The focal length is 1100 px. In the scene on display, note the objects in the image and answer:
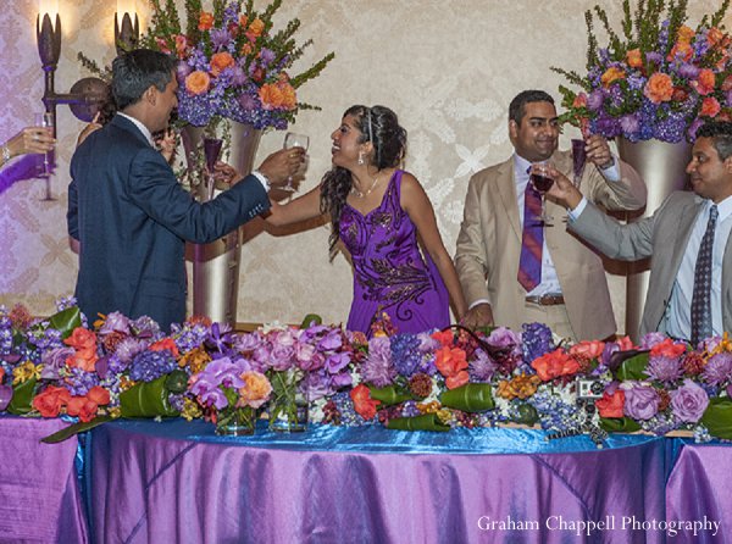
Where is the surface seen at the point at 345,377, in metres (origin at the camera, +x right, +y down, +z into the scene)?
(-0.05, 0.28, 2.89)

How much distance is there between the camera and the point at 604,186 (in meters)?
4.81

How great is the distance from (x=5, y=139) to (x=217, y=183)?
1957mm

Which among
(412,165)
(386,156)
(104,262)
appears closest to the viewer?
(104,262)

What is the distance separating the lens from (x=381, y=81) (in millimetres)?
6121

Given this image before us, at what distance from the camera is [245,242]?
6242 millimetres

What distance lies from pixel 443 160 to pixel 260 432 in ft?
11.5

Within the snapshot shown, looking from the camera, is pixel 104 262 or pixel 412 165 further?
pixel 412 165

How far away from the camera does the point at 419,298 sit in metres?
4.57

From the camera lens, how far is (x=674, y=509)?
2.83 meters

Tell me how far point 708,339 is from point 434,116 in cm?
334

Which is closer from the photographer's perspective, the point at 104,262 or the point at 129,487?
the point at 129,487

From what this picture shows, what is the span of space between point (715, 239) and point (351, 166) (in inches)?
60.0

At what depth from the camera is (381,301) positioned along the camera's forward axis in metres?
4.55

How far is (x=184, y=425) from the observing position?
2926 mm

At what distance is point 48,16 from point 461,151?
2399 millimetres

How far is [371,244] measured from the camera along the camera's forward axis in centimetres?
456

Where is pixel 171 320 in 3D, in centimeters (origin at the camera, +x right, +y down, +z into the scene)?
(-67, 17, 379)

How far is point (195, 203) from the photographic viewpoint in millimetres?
3580

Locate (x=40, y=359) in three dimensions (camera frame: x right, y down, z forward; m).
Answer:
(-0.94, 0.25, 3.15)

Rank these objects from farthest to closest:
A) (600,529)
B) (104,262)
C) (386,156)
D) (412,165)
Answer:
1. (412,165)
2. (386,156)
3. (104,262)
4. (600,529)

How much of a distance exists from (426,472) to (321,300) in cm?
363

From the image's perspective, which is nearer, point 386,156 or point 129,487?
point 129,487
